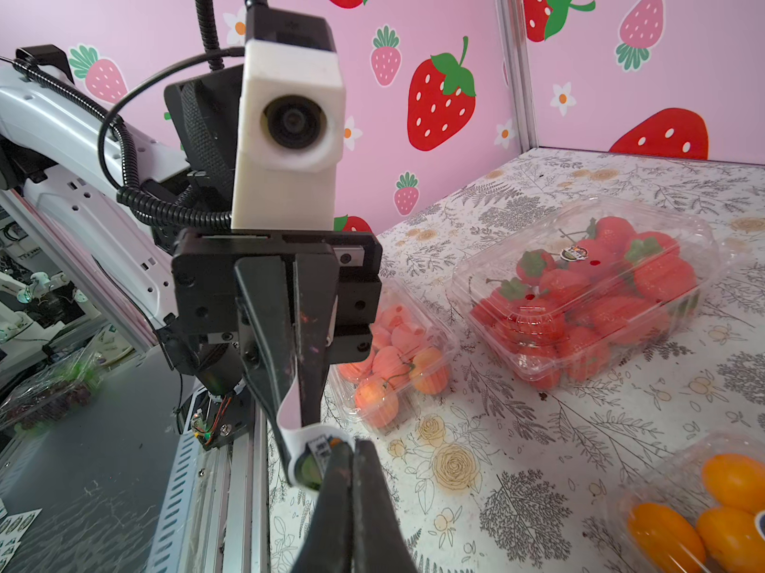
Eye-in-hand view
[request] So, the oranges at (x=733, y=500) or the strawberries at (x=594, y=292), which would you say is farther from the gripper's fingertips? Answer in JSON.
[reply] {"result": "strawberries"}
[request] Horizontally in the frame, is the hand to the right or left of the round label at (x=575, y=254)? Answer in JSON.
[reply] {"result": "left"}
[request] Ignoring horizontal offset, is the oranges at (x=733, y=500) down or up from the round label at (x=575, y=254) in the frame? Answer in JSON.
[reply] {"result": "down"}
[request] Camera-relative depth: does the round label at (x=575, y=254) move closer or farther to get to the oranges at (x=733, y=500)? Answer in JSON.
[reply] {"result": "closer"}
